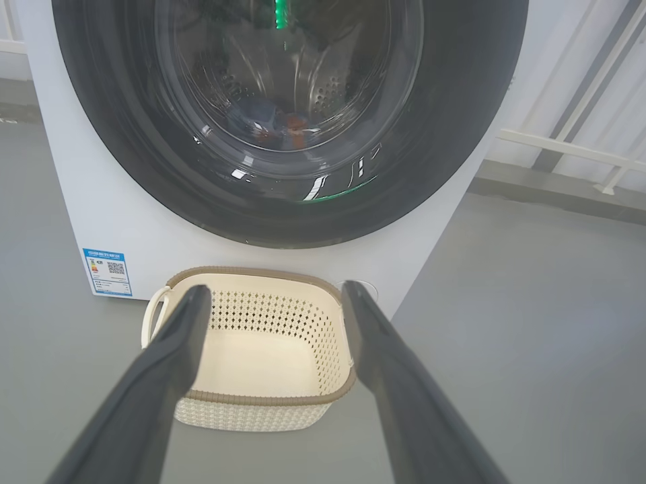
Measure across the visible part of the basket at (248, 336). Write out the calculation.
True size ≈ 22.7 cm
Opposite edges: (248, 269), (248, 431)
Apparent size = 431 - 269 = 162 px
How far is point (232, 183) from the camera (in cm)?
42.9
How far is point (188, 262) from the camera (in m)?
0.531
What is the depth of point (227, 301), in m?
0.554
